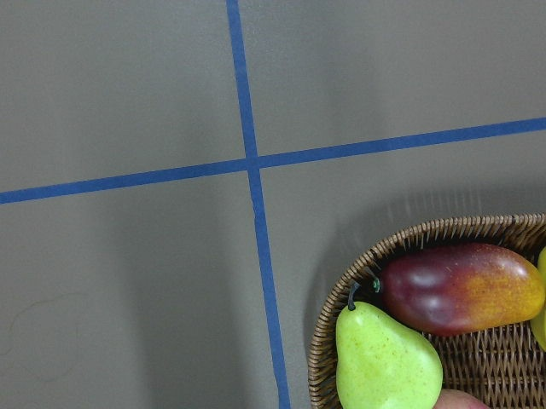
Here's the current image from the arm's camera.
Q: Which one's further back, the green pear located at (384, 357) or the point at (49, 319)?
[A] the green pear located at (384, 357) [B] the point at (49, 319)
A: B
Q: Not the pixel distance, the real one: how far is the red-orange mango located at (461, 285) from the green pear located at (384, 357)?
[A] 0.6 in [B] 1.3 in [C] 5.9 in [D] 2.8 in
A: D
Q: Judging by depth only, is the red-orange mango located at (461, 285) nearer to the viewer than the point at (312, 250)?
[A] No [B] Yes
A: B
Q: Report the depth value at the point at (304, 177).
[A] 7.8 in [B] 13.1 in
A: B
